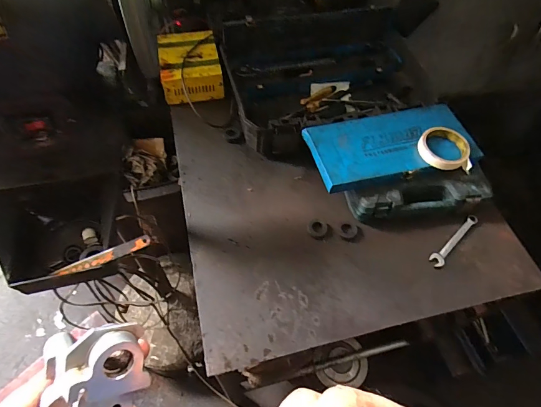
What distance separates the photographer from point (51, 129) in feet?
1.26

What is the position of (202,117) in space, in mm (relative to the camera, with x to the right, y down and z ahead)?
(-158, -200, 817)

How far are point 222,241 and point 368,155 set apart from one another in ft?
1.09

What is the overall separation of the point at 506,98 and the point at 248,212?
1.29 metres

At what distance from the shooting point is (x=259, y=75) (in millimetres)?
840

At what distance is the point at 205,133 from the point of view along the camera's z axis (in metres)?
0.79

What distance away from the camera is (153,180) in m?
1.24

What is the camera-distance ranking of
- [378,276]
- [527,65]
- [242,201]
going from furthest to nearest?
[527,65] > [242,201] > [378,276]

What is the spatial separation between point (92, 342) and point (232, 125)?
0.70m

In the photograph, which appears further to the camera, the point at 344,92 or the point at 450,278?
the point at 344,92

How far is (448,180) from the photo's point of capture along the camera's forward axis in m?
0.69

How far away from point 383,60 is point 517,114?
2.897 ft

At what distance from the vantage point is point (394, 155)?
686 mm

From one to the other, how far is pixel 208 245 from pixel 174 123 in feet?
1.08

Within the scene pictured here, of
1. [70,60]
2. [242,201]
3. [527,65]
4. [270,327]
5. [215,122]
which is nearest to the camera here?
[70,60]

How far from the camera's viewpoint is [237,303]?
0.60 metres

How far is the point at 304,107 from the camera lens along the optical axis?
0.84 metres

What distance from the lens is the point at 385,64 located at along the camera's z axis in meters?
0.91

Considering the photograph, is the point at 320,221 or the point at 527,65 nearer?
the point at 320,221

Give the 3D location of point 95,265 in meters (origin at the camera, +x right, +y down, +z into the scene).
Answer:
(-0.189, 0.067, 0.378)

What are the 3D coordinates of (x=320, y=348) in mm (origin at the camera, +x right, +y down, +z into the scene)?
(166, 478, 1153)

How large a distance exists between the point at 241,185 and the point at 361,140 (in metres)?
0.26

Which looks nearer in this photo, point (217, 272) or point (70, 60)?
point (70, 60)
